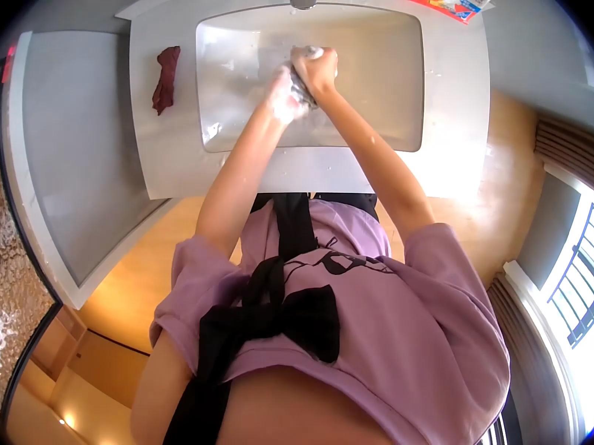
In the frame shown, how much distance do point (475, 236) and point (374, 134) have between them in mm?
1691

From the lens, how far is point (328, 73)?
0.951 ft

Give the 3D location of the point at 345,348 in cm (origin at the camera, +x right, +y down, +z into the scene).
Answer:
(4.1, 10.6, 16.9)

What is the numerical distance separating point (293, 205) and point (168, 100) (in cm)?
33.6

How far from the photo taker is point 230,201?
291 millimetres

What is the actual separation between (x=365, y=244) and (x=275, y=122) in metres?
0.255

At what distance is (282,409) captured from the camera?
0.131m

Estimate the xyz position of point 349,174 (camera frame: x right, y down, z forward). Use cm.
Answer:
(10.8, -9.8, 45.4)

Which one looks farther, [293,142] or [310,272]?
[293,142]

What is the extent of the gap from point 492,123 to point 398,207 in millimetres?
1554

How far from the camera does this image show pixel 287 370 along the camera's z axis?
157mm

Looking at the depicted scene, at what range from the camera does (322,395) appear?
139 mm

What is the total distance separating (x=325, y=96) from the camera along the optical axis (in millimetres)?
297

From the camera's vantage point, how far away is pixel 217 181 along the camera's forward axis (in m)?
0.296

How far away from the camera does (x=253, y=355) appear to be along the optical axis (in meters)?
0.165

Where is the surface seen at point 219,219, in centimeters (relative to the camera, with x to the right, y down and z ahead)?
(-10.3, -0.4, 29.0)

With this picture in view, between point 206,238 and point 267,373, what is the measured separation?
0.629ft

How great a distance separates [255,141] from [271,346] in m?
0.246

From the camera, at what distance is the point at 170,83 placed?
331mm
